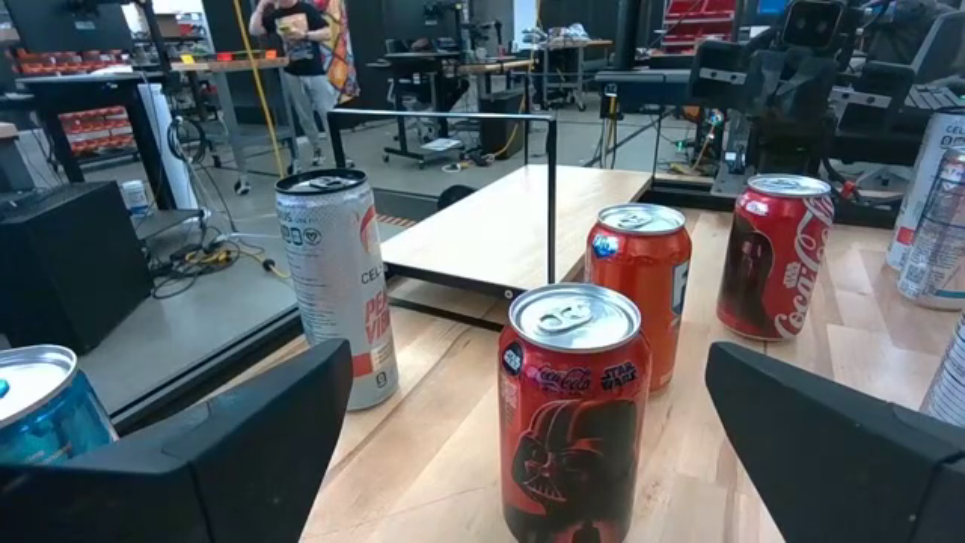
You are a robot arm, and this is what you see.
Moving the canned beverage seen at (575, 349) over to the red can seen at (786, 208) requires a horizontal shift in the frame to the right.
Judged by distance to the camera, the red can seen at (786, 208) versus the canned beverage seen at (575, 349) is farther.
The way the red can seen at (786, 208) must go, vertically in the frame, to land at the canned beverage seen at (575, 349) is down.
